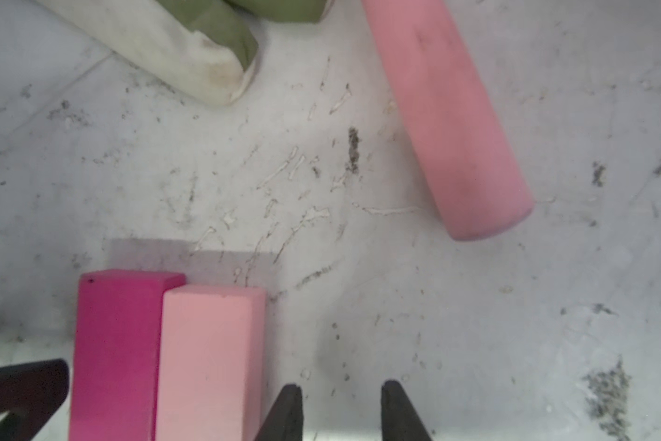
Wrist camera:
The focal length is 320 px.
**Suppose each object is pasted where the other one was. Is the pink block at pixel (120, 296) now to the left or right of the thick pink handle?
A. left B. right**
B

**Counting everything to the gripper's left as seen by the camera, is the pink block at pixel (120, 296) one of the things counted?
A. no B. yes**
B

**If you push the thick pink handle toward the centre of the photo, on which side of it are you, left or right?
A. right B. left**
A

